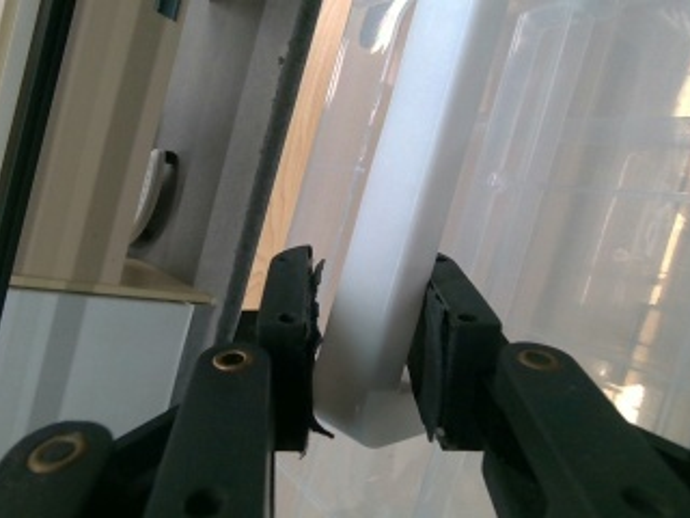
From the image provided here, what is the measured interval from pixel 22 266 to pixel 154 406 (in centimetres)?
60.6

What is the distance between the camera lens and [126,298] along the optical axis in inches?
52.90

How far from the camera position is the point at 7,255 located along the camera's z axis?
0.84 m

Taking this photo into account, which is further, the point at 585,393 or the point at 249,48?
the point at 249,48

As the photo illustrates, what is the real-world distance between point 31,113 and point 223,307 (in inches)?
33.01

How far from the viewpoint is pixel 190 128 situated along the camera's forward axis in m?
1.82

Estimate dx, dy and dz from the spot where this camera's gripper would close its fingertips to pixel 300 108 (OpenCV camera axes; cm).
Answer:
(-4.7, -16.1, 36.2)

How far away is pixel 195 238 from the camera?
169.4 cm

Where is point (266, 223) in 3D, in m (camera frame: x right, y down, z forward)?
(-0.083, -0.037, 0.482)

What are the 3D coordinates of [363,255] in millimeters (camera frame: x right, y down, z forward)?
(3, -1, 96)

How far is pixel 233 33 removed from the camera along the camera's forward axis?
1714 millimetres

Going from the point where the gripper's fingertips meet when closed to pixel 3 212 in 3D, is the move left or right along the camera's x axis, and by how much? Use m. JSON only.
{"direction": "left", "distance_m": 0.638}

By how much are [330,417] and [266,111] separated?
1.54m

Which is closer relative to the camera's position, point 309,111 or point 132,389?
point 309,111

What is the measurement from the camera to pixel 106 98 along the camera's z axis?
1214mm

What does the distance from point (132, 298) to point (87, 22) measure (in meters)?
0.76

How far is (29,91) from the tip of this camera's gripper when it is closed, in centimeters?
97.0

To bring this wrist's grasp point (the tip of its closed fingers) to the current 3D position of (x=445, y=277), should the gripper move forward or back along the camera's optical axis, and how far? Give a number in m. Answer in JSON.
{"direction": "back", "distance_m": 0.019}

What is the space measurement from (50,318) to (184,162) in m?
0.84

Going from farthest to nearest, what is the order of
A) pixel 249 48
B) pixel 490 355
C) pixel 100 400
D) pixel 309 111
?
pixel 249 48 > pixel 100 400 > pixel 309 111 > pixel 490 355

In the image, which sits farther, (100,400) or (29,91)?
(100,400)

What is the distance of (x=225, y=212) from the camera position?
1589 millimetres

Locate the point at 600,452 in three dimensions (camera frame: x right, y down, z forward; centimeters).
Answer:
(3.0, 2.3, 5.7)

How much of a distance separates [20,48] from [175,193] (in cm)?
83.2

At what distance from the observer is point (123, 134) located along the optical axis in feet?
4.16

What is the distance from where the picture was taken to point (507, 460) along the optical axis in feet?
0.23

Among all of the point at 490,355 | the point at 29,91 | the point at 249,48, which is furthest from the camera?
the point at 249,48
